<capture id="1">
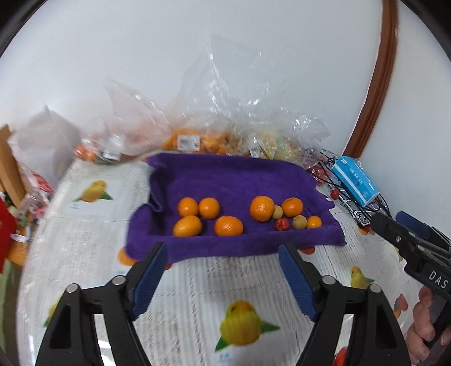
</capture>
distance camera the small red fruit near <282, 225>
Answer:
0.280 meters.
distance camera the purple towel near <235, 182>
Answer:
0.375 meters.
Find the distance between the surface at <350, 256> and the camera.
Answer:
0.273 meters.
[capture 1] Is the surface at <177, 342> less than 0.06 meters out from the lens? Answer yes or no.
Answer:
No.
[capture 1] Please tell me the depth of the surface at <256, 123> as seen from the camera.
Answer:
0.377 meters.
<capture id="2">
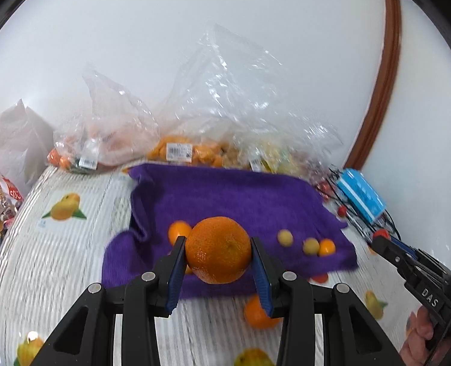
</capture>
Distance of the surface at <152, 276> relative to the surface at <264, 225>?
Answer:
0.241 meters.
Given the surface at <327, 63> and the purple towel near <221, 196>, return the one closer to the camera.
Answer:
The purple towel near <221, 196>.
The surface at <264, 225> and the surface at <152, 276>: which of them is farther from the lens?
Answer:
The surface at <264, 225>.
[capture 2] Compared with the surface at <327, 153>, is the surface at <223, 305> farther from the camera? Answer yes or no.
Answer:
No.
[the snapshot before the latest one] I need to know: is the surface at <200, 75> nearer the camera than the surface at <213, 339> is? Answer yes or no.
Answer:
No.
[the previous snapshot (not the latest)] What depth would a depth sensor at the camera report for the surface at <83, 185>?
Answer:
0.286 meters.
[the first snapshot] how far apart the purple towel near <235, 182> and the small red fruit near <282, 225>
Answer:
0.139 meters.
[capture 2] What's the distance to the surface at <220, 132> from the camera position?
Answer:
0.358 meters.
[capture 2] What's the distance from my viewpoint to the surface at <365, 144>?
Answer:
0.563 meters.
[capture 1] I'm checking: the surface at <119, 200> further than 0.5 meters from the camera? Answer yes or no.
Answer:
No.
